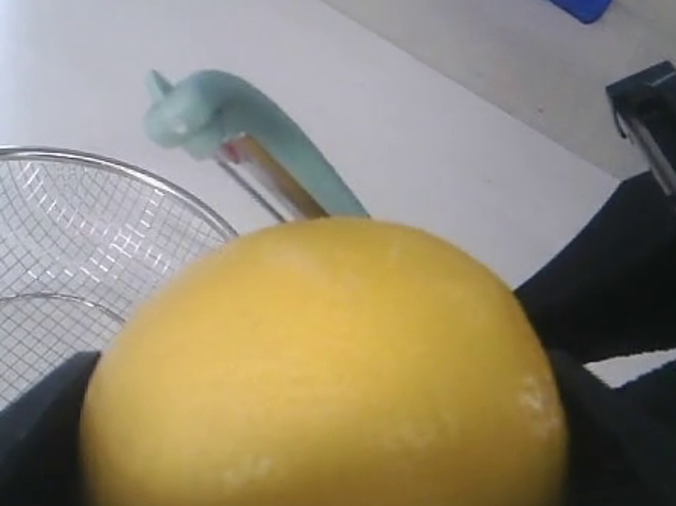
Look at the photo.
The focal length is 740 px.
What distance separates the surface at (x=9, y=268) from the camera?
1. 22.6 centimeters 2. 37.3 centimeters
2.
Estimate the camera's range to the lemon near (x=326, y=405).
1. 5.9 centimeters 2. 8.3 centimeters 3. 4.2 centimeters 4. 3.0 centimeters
2.
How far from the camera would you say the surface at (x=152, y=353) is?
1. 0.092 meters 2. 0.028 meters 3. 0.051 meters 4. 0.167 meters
1.
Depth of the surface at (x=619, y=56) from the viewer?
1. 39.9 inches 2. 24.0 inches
1.
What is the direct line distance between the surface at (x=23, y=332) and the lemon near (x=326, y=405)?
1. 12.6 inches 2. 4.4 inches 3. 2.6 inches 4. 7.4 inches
1.
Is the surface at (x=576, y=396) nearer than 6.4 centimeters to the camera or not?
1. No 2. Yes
1.
